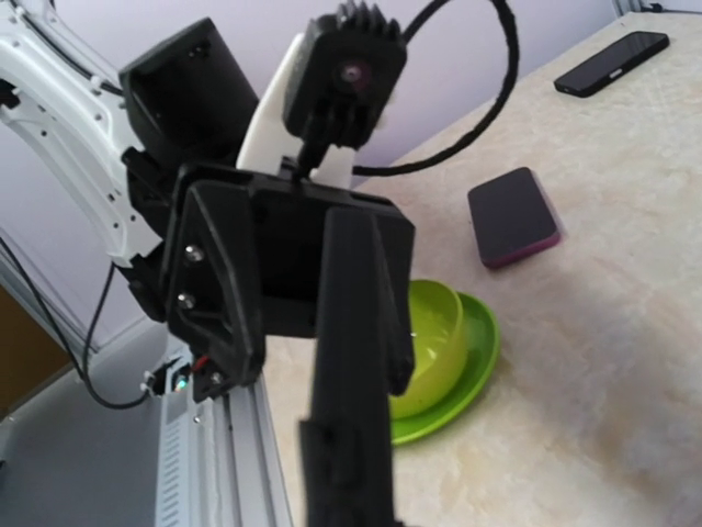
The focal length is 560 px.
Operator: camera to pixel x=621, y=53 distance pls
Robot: Its depth is about 642 millimetres.
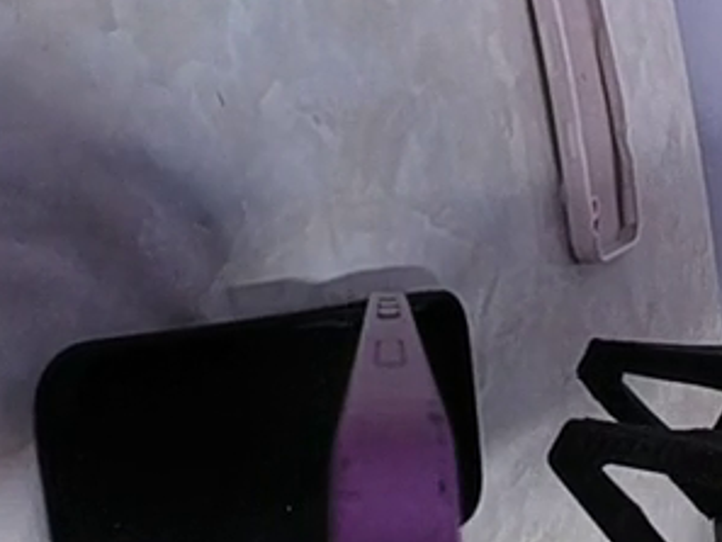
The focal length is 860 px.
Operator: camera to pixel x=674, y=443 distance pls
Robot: Its depth is about 210 millimetres.
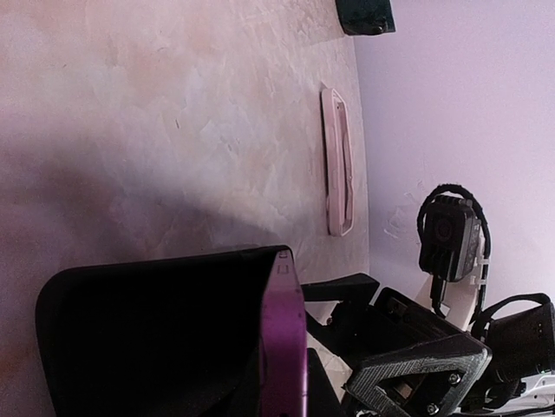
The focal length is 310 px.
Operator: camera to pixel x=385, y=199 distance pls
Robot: Its depth is about 608 millimetres.
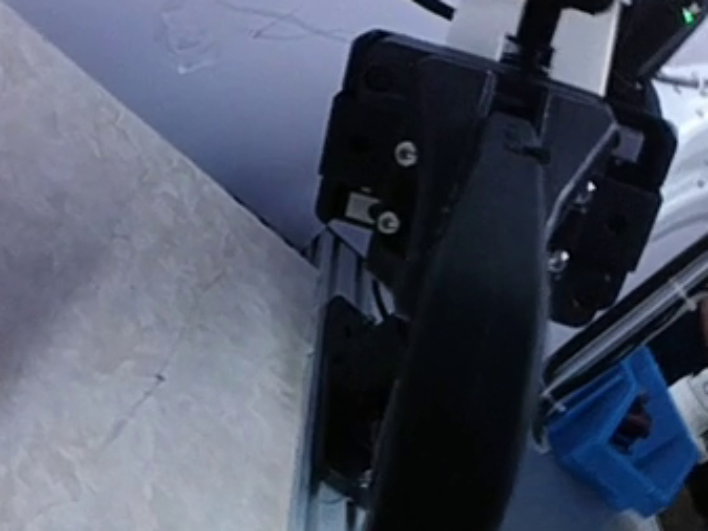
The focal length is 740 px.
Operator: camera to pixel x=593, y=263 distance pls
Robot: Its depth is about 212 millimetres.
